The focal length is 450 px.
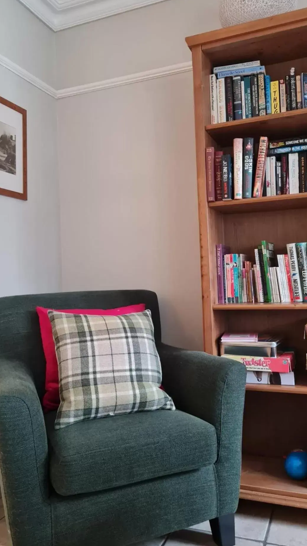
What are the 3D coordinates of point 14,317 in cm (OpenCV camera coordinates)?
(-57, 18, 186)

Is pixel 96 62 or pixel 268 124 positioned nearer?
pixel 268 124

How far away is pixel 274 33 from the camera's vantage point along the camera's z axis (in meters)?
1.78

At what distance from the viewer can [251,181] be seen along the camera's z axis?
1.89m

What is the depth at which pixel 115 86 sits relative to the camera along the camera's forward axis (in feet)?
8.11

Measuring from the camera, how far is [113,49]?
2.48m

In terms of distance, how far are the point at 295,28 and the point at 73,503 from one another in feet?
6.16

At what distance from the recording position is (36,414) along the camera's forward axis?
4.32ft

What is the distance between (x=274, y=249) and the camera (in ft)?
6.71

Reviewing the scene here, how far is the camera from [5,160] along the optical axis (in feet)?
7.07

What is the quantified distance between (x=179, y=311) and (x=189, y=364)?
1.91 feet

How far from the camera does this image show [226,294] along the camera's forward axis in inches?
76.6

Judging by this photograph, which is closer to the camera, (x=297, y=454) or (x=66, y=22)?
(x=297, y=454)

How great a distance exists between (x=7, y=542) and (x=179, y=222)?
1562mm

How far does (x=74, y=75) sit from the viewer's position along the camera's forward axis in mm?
2578

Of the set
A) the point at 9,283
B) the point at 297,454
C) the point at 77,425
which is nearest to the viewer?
the point at 77,425

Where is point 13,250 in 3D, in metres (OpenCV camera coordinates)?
(-0.69, -0.11, 2.21)

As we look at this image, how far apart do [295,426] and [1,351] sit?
1.34m

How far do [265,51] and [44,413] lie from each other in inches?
69.2

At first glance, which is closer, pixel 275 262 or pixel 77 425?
pixel 77 425

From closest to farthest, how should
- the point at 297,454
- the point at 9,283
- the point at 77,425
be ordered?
the point at 77,425
the point at 297,454
the point at 9,283

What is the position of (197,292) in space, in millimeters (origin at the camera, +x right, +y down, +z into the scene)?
(223, 100, 2278)

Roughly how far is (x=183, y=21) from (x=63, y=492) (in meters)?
2.24
